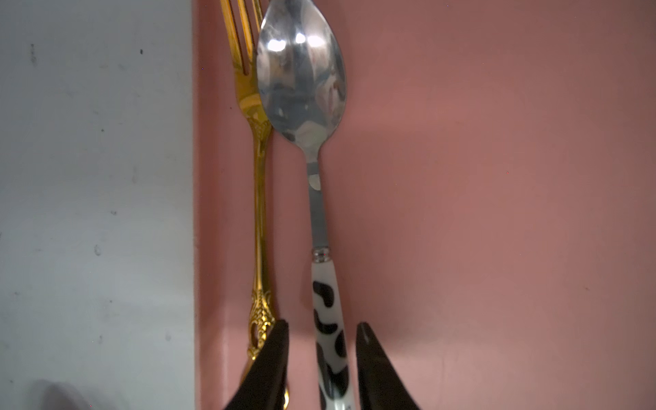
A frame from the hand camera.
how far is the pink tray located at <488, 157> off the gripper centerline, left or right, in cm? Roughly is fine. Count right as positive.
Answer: 7
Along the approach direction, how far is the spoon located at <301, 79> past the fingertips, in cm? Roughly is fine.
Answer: 4
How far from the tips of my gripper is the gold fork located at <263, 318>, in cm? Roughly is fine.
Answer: 3
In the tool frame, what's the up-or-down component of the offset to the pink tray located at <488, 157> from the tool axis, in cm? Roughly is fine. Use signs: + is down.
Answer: -6
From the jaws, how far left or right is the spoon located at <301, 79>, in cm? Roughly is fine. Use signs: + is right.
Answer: -1
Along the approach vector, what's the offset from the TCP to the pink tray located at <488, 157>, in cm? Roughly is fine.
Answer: 3
